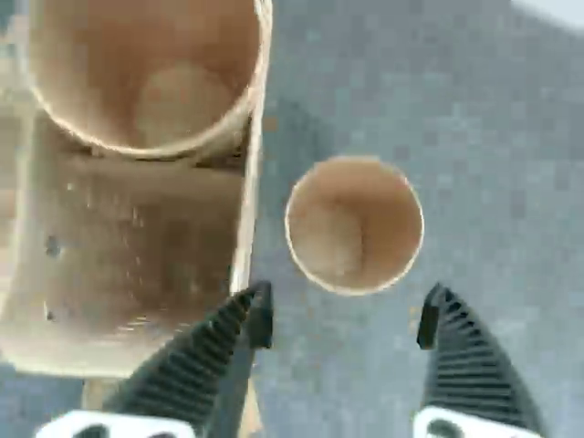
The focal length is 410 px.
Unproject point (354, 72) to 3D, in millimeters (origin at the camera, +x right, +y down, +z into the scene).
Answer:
(54, -117, 350)

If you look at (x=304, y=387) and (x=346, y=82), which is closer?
(x=304, y=387)

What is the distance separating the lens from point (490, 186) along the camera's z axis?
336mm

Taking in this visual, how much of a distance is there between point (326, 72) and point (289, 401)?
0.852 ft

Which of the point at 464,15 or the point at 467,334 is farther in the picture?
the point at 464,15

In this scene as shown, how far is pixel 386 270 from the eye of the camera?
237mm

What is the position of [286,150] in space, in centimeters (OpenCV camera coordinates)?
(-0.2, -4.9, 33.0)

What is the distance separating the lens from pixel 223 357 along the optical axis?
0.097 metres

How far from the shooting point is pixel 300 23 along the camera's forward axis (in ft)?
1.181

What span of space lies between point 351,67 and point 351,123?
5.1cm

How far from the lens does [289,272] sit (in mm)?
310

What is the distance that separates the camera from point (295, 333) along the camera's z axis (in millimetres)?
305

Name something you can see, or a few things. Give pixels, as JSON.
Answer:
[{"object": "basket wall", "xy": [244, 228]}]

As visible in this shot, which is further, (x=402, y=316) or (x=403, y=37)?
(x=403, y=37)

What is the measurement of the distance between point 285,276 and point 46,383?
0.177 m

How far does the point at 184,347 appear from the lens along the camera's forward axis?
0.097m

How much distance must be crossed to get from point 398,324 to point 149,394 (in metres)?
0.256

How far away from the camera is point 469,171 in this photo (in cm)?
33.7
